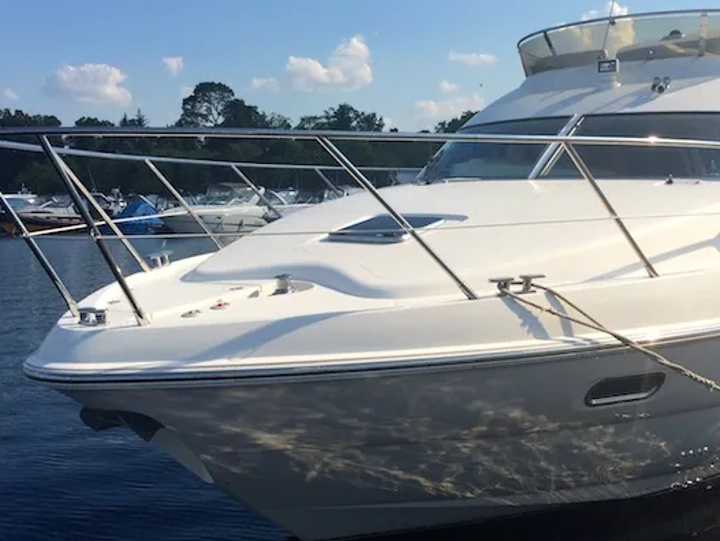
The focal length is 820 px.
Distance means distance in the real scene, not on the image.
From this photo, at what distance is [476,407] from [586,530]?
154 centimetres

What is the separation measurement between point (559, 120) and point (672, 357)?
2720 mm

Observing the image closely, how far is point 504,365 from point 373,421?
0.62 meters

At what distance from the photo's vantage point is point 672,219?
4.48 meters

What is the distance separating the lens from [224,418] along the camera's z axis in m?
3.50

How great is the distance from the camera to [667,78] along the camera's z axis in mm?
6270

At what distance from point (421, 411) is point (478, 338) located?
42 cm

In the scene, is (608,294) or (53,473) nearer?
(608,294)

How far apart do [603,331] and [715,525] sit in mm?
1991

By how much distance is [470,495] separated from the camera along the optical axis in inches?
160

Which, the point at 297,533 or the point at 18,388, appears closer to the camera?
the point at 297,533

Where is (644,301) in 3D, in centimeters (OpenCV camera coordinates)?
(136, 15, 385)

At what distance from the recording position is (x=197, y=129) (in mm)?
3280

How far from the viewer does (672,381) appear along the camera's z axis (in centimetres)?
400

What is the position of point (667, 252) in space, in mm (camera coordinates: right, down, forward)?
(1643, -99, 4291)

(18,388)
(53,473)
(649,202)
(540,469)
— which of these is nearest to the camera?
(540,469)

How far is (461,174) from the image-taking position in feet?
19.6

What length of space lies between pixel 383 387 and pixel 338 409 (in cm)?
22

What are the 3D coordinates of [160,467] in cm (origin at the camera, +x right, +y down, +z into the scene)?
(-148, 147, 617)

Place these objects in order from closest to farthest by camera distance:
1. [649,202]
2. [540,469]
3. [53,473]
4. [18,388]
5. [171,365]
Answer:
[171,365] < [540,469] < [649,202] < [53,473] < [18,388]

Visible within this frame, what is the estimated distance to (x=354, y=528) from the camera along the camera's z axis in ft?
13.7

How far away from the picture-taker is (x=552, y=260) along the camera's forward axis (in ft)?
13.1

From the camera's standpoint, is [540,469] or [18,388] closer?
[540,469]
